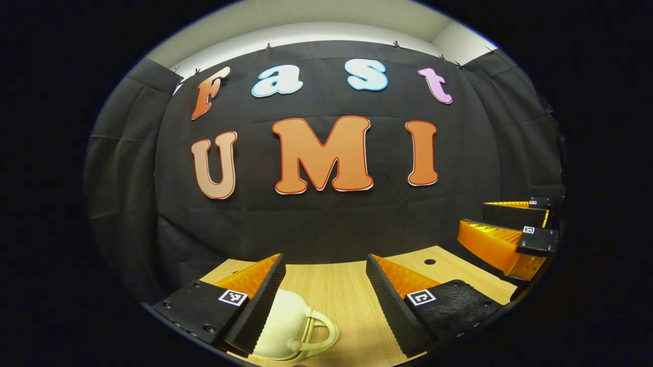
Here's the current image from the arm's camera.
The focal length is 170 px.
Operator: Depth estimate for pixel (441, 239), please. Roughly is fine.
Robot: 66cm
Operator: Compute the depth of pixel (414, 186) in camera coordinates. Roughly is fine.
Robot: 65cm
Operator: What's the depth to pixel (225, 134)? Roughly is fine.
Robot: 65cm
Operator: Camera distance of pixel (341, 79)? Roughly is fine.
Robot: 62cm
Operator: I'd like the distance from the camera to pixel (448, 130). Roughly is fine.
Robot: 61cm
